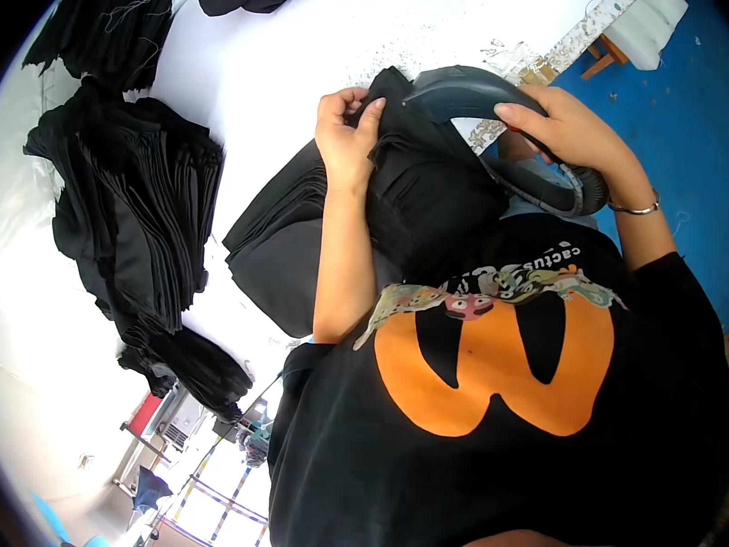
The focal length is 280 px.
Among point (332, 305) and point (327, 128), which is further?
point (332, 305)

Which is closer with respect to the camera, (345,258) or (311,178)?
(345,258)

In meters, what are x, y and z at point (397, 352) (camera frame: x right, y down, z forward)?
(0.020, 0.049, 0.168)

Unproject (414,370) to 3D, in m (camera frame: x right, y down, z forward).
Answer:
(0.029, 0.058, 0.158)

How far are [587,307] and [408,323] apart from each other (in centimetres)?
11.5

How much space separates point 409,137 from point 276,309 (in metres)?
0.438

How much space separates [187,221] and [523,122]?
1.907 ft

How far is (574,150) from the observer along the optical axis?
17.5cm

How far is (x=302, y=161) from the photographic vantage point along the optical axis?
37.4cm

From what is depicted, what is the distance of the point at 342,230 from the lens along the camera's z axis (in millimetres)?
316

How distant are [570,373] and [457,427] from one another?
0.071m

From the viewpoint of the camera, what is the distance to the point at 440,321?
17.0 cm

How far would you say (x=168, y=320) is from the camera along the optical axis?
0.584 metres

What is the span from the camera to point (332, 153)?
29.1cm

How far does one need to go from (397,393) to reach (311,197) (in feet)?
0.988

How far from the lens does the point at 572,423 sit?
9.5 centimetres

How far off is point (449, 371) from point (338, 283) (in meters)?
0.202

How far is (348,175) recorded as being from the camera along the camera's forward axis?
29.5cm

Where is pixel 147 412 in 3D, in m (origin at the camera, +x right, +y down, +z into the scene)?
(-3.059, 1.901, 2.637)

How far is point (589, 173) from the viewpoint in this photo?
0.683 ft
